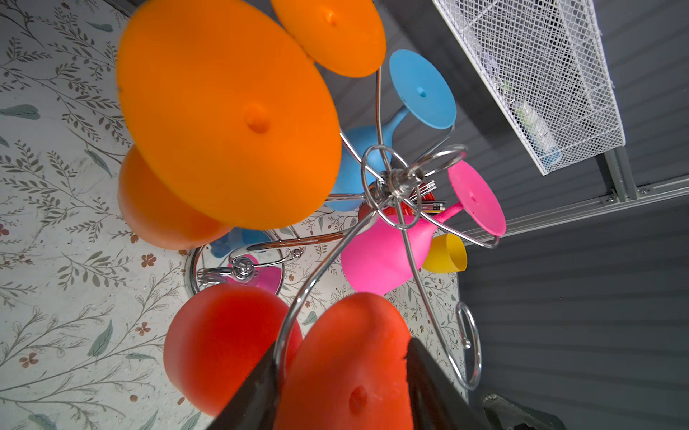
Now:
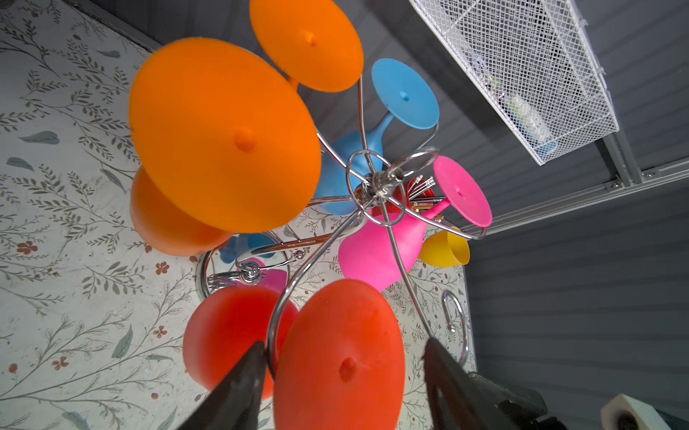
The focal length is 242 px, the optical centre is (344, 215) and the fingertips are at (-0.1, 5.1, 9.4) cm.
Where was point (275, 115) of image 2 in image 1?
[293, 94]
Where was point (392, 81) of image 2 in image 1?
[410, 74]
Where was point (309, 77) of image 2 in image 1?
[327, 58]
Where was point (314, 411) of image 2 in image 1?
out of view
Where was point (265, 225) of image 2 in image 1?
[275, 221]
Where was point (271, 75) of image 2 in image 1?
[289, 45]
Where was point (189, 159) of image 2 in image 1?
[189, 133]
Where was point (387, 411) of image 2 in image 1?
out of view
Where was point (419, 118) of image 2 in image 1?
[435, 117]
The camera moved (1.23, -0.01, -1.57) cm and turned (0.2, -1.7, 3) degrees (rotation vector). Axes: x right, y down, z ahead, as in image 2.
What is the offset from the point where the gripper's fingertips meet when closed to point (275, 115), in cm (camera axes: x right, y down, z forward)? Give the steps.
Match in image 1: (293, 94)
Lens distortion: small
Without the rotation = (293, 94) rotated by (-0.2, 1.7, -3) degrees = (294, 98)
Shift in x = 294 - 275 = 19 px
Pixels from centre = 294 - 344 = -50 px
Depth = (focal length * move right - pixels from centre * move ahead) / shift = (242 * 1.23 - (-50) * (-1.57)) / 19 = (297.66 - 78.5) / 19 = 219.16 / 19 = 11.5 cm
Right of the camera ~ -3.3 cm
Down from the camera ~ -4.5 cm
From the fingertips = (right, down, depth) - fingertips = (-3.3, -4.5, 11.5) - (-0.1, 5.1, 9.4) = (-3.2, -9.6, 2.1) cm
Is that point where the fingertips would close? no
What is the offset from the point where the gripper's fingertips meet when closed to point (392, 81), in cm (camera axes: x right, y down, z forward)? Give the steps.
Match in image 1: (410, 74)
Lens distortion: small
Without the rotation = (410, 74) rotated by (-0.2, 1.7, -3) degrees = (410, 71)
Shift in x = 410 - 392 = 18 px
Pixels from centre = 410 - 344 = 66 px
Depth = (focal length * move right - pixels from centre * move ahead) / shift = (242 * 1.23 - 66 * (-1.57)) / 18 = (297.66 - (-103.62)) / 18 = 401.28 / 18 = 22.3 cm
Right of the camera ~ 4.4 cm
Down from the camera ~ -11.6 cm
From the fingertips = (right, down, depth) - fingertips = (4.4, -11.6, 22.3) - (-0.1, 5.1, 9.4) = (4.5, -16.7, 12.9) cm
Is that point where the fingertips would close? no
